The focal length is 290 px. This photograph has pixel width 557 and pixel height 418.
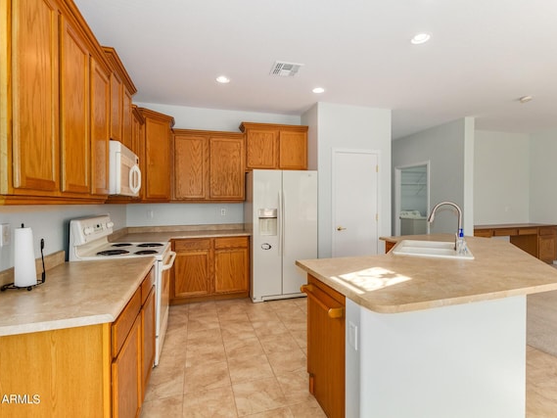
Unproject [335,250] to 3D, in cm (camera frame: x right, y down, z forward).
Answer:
(81, 58, 414)

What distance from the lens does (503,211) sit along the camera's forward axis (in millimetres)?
5899

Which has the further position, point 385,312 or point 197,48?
point 197,48

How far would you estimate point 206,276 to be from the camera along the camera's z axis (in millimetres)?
3825

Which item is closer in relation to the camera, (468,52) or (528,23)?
(528,23)

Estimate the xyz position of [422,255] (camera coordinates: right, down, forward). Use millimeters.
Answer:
(1028, 328, 2069)

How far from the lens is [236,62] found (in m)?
2.84

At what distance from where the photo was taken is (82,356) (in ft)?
3.93

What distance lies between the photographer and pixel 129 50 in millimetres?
2634

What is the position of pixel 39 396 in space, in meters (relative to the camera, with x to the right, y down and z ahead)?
(-0.92, 0.72, 1.15)

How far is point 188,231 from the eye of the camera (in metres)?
4.24

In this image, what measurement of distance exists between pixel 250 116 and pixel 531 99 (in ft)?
12.6

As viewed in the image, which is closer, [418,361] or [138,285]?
[418,361]

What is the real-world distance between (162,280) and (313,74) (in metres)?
2.52

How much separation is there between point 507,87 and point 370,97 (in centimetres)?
157

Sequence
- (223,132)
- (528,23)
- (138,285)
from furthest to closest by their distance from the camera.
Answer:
(223,132) > (528,23) > (138,285)

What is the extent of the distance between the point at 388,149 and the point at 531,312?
2663 millimetres

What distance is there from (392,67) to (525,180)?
5135 millimetres

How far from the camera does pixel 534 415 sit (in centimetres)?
177

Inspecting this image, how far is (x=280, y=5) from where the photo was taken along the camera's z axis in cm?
201

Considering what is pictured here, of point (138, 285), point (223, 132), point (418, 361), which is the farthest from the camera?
point (223, 132)

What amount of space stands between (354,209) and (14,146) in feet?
12.3

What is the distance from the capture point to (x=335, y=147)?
4.11 m
